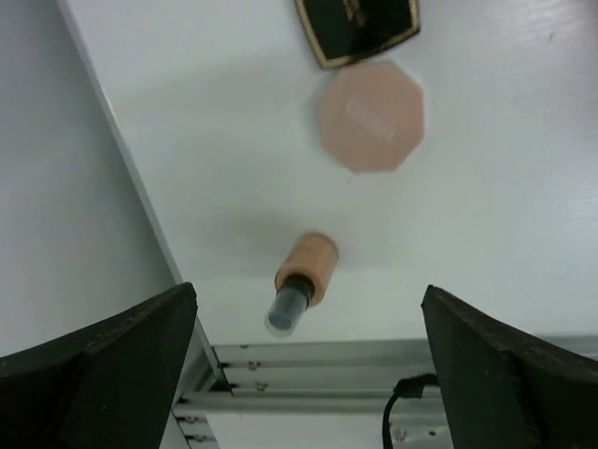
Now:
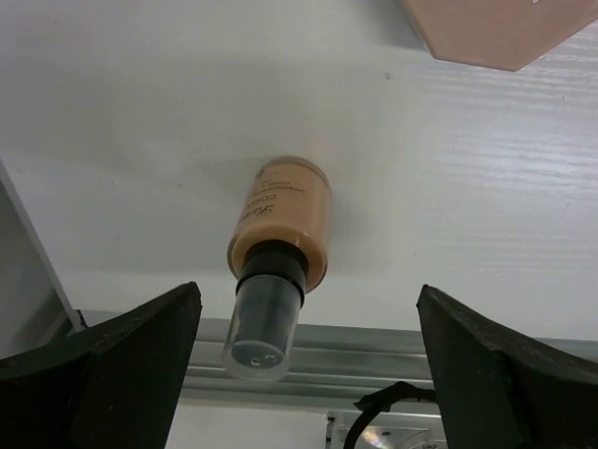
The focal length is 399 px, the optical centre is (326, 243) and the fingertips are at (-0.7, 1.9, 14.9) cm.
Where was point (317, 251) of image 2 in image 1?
[318, 277]
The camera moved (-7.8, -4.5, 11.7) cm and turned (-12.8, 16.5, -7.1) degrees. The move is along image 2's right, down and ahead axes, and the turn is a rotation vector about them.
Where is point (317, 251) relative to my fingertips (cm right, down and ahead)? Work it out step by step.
Match in image 1: (318, 277)
Lens distortion: small
With the camera's turn undone = (318, 277) rotated by (12.8, -16.5, 7.1) degrees = (200, 178)
Shift in x = 200 - 317 = -117 px
Pixels from centre = 200 - 326 = -126 px
Depth = (focal length * move right - pixels from centre * move ahead) / shift = (399 * (-7.8) - (-126) * 11.7) / (-117) = (-3112.2 - (-1474.2)) / (-117) = -1638 / (-117) = 14.0 cm
Right of the camera = (x - centre x) * depth / focal length = (317 - 326) * 14.0 / 399 = -0.3 cm
Down from the camera = (y - centre y) * depth / focal length = (251 - 243) * 14.0 / 399 = 0.3 cm
From the fingertips = (right, down, depth) - fingertips = (-0.3, 0.3, 14.0) - (-0.7, 1.9, 14.9) = (0.4, -1.6, -0.9) cm
Between the fingers? maybe
